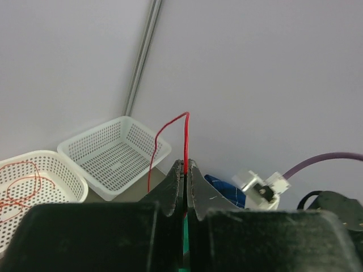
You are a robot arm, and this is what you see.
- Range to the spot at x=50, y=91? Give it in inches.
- The depth is 24.3 in.
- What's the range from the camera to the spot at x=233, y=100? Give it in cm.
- Approximately 71.0 cm.
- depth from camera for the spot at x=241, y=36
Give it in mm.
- Roughly 632 mm.
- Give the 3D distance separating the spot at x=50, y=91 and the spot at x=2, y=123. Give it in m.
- approx 0.142 m
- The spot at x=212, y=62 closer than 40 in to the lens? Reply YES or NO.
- YES
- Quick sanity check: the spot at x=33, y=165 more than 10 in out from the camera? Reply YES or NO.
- YES
